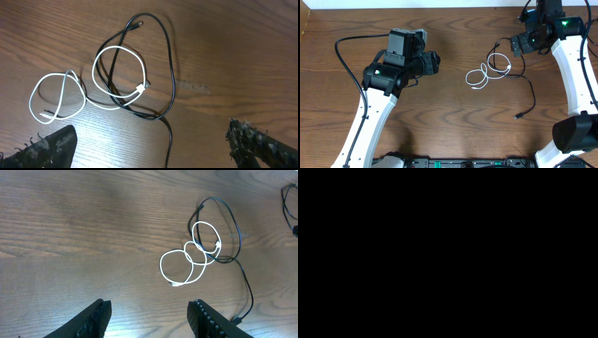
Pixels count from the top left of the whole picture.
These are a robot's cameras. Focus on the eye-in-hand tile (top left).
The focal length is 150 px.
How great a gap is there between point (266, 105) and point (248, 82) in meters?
0.066

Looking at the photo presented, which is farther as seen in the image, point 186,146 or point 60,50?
point 186,146

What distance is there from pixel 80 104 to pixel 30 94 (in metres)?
0.101

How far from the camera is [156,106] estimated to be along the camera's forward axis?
0.311 metres

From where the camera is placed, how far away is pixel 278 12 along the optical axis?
309 millimetres

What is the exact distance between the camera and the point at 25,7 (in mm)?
286

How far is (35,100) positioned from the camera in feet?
0.981

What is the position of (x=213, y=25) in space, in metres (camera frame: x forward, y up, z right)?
(0.305, 0.116, 0.133)

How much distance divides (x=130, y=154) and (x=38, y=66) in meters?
0.256

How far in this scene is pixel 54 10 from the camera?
289 millimetres

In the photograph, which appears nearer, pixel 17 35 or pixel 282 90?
pixel 17 35

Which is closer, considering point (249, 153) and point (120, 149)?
point (249, 153)

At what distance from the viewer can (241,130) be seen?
3.17 inches

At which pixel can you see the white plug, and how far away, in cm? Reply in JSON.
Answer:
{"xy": [141, 87], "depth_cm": 30.2}

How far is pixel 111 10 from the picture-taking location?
293 mm

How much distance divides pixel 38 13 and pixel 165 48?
9.99 inches

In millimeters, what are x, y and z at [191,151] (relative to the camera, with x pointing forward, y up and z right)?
(321, -146, 94)

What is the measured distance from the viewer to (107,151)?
1.027ft
